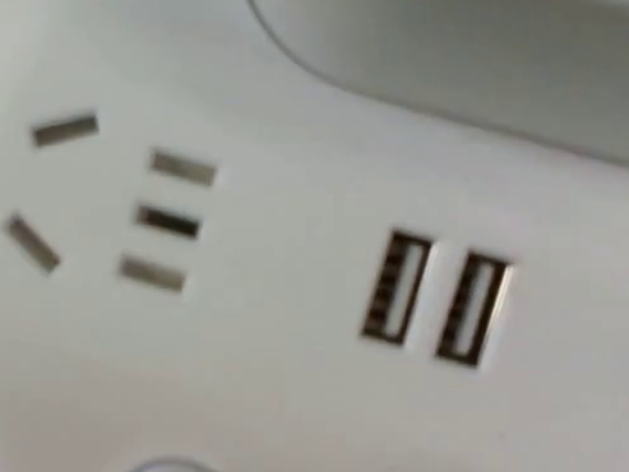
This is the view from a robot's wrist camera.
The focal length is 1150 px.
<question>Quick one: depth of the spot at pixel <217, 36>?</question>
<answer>12.9 cm</answer>
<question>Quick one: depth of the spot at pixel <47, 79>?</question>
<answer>12.9 cm</answer>
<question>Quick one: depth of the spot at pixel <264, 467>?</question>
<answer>13.1 cm</answer>
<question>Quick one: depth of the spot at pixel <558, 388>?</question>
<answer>13.3 cm</answer>
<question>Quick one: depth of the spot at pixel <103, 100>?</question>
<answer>12.9 cm</answer>
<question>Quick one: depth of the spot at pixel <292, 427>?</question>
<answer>13.1 cm</answer>
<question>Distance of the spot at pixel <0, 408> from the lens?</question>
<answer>13.0 cm</answer>
